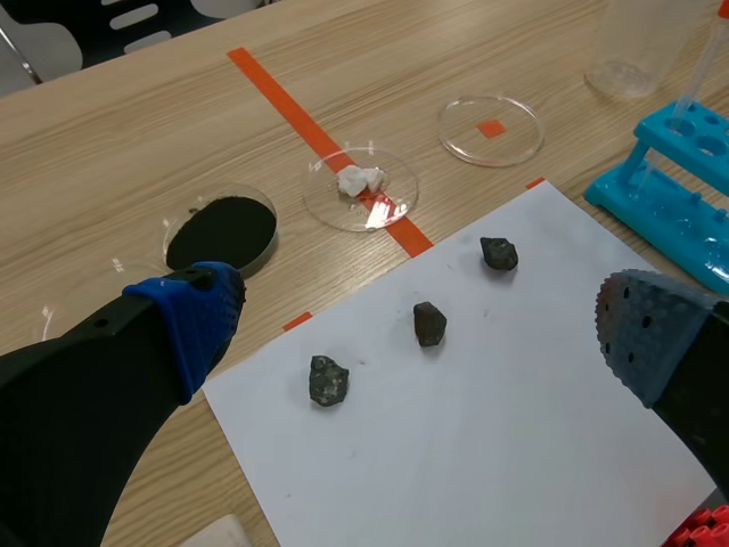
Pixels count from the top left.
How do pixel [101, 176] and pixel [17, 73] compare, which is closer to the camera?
Pixel [101, 176].
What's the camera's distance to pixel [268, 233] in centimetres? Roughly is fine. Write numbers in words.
Thirty-three centimetres.
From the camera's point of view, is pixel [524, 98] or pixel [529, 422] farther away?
Pixel [524, 98].
